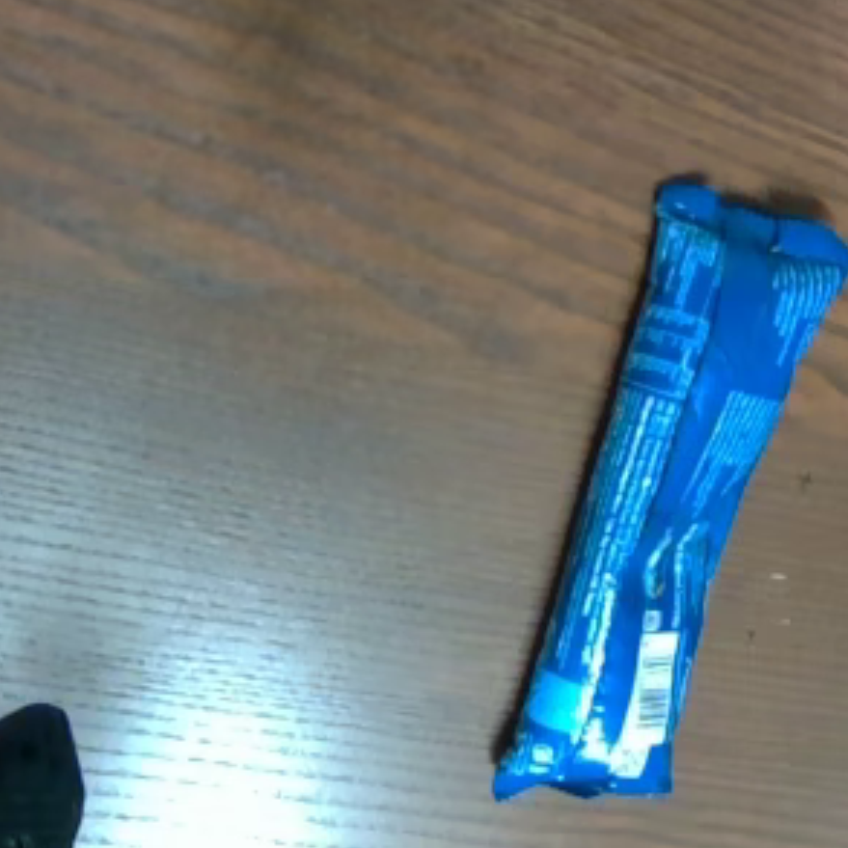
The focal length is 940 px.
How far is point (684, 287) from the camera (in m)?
0.273
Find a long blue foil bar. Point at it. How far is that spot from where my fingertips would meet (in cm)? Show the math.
Where the fingertips would meet: at (510, 764), depth ~ 9.5 cm
Long blue foil bar: at (748, 273), depth ~ 26.9 cm
Ahead = object depth - fingertip depth = 26.9 - 9.5 = 17.4 cm
Right of the fingertips ~ 6.6 cm
Down from the fingertips ~ -7.9 cm
Total distance = sqrt(ahead**2 + right**2 + down**2) = sqrt(17.4**2 + 6.6**2 + (-7.9)**2) = 20.2 cm
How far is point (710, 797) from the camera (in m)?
0.342
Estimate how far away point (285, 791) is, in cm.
29.6
